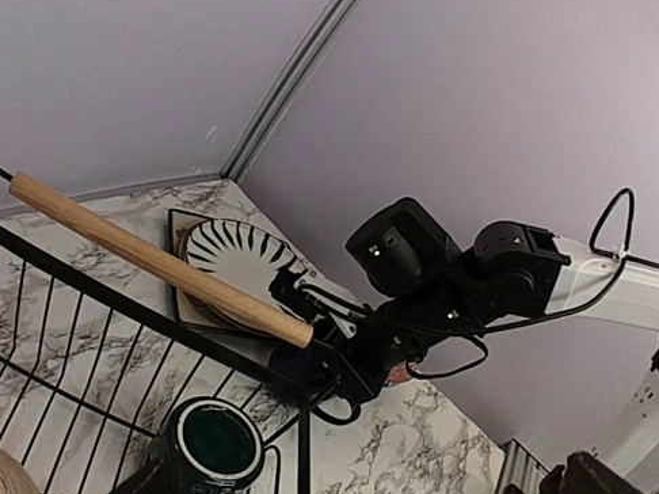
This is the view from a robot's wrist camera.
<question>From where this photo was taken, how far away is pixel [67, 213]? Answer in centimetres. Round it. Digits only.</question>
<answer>28</answer>
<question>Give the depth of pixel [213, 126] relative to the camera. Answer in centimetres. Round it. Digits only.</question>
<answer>73</answer>
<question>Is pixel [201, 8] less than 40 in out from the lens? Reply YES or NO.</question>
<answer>YES.</answer>
